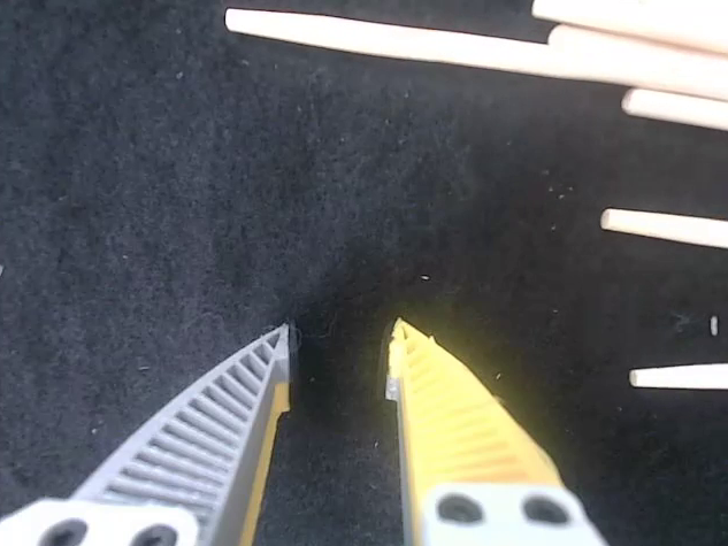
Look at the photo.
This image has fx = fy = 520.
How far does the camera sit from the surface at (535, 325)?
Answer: 3.9 in
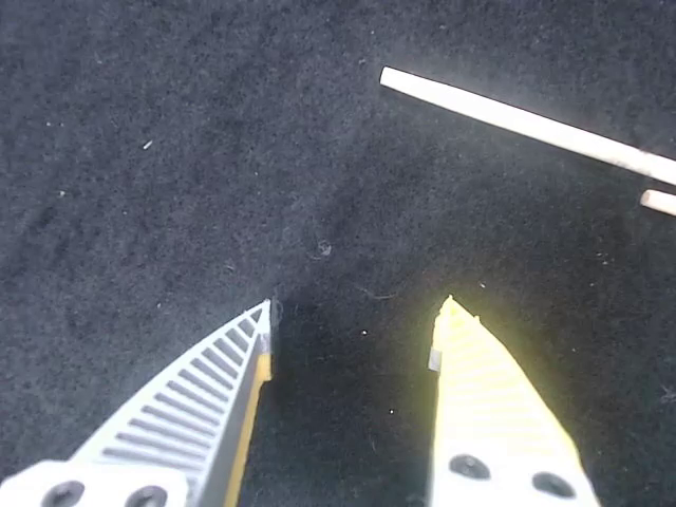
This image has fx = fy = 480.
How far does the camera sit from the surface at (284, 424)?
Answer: 4.4 in
